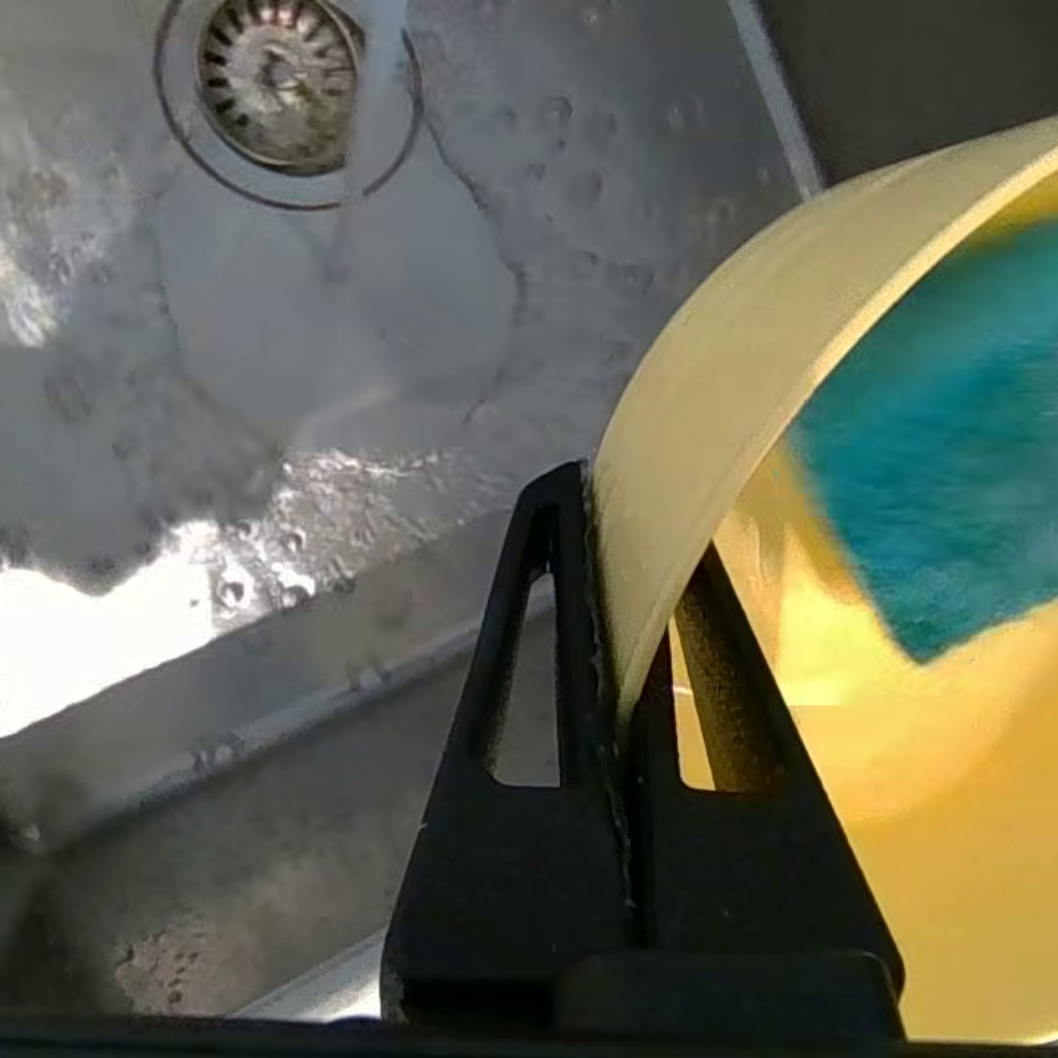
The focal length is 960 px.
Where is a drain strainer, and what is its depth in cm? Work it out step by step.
Location: (279, 119)
Edge pixels: (199, 87), (356, 87)
Size in pixels = 356 - 199 = 157 px
Physical size ≈ 6.7 cm
Distance from the camera = focal length * physical size / size in pixels = 960 * 6.7 / 157 = 41.0 cm
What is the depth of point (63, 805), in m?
0.386
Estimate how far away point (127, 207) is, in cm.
39.9
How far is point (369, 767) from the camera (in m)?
0.386
